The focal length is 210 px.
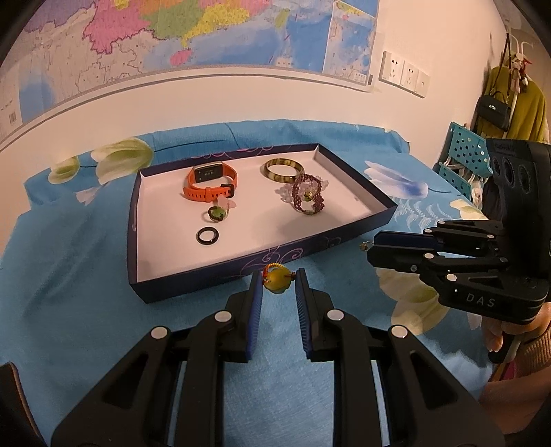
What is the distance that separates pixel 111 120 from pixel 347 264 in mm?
425

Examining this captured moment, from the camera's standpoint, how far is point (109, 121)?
252mm

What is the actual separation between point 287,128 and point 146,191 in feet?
0.947

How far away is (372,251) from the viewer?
0.150 m

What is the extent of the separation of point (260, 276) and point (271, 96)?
363 mm

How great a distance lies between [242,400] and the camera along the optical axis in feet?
0.341

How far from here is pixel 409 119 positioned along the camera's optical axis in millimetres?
535

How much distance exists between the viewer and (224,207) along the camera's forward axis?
0.235 m

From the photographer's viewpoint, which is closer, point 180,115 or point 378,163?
point 180,115

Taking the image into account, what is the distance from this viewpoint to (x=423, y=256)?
0.387 feet

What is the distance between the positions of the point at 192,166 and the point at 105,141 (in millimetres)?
201

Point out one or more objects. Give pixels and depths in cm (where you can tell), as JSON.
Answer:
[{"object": "dark blue tray", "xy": [192, 287], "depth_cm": 15.8}, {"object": "black ring", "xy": [207, 236]}, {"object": "yellow-green beaded ring", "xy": [276, 284]}, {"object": "purple bead bracelet", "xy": [308, 196]}, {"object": "green flower ring", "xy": [217, 213]}, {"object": "amber bangle", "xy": [284, 169]}]

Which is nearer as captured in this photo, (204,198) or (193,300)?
(193,300)

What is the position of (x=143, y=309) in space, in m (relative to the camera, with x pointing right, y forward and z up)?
(-0.111, 0.140, -0.073)

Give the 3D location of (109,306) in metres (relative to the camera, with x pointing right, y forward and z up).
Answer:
(-0.147, 0.131, -0.074)

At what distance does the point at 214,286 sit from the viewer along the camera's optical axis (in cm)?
16.9

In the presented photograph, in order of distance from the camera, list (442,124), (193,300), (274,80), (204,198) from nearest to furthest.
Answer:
(193,300) → (204,198) → (274,80) → (442,124)

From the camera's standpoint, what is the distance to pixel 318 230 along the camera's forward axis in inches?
9.30
